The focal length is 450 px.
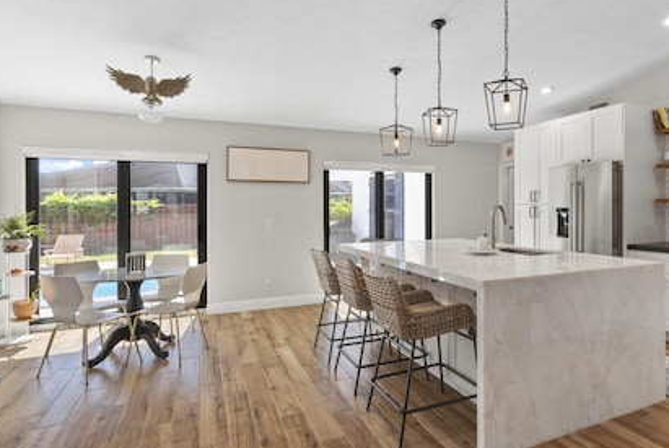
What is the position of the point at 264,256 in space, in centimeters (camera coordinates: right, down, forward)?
(-83, 40, 595)

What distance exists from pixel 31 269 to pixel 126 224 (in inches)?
38.8

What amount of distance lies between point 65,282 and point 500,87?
4260 mm

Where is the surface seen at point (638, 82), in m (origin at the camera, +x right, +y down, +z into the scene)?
(3.41, -1.59, 4.49)

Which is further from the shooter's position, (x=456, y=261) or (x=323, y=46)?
(x=323, y=46)

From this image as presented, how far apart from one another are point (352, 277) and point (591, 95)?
3.98 metres

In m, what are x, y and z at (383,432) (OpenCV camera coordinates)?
(0.30, 1.18, 2.58)

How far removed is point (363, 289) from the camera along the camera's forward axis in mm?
3080

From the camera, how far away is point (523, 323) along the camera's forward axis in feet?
7.35

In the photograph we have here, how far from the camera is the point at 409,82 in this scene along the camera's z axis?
452 centimetres

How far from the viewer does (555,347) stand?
231cm

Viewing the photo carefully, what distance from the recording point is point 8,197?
5171 mm

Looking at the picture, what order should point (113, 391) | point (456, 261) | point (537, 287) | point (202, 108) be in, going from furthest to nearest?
point (202, 108)
point (113, 391)
point (456, 261)
point (537, 287)

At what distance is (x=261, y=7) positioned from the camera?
3.21m

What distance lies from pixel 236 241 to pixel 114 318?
2.00 m

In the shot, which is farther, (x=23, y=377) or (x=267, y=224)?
(x=267, y=224)

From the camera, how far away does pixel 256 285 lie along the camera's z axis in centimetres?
593

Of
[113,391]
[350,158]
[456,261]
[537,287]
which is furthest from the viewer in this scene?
[350,158]

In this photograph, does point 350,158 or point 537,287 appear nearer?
point 537,287

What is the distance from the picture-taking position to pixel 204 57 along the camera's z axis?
398 cm

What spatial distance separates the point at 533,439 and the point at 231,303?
4183 millimetres

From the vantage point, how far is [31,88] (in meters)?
4.70

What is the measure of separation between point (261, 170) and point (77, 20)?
272cm
